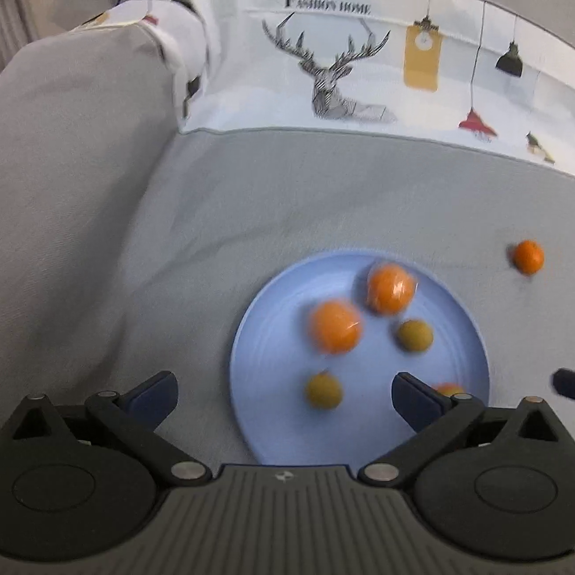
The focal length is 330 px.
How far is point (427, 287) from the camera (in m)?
0.259
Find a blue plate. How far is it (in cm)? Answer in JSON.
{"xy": [275, 358], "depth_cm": 23.6}
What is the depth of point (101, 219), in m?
0.195
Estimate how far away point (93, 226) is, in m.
0.185
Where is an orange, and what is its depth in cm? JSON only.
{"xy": [336, 328], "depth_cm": 23.5}
